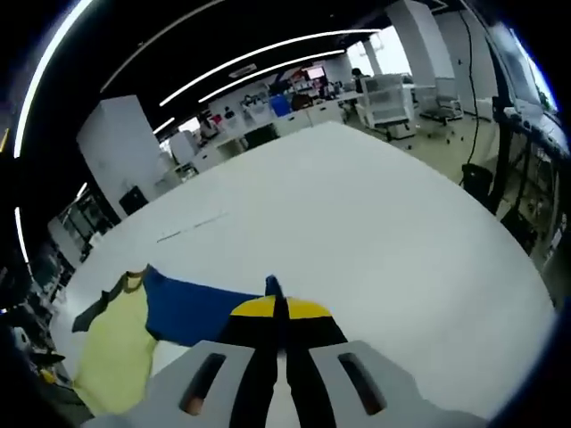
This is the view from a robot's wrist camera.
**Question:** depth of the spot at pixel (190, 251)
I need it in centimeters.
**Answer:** It's roughly 36.8 cm from the lens.

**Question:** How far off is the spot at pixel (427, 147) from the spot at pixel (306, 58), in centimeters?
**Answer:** Estimated: 475.3 cm.

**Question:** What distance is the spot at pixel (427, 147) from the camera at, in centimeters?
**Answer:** Looks like 160.8 cm.

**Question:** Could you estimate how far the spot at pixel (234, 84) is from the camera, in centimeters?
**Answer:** Roughly 465.9 cm from the viewpoint.

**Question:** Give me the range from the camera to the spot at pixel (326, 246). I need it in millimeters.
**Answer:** It's about 245 mm away.

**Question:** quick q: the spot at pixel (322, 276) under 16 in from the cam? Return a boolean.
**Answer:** True

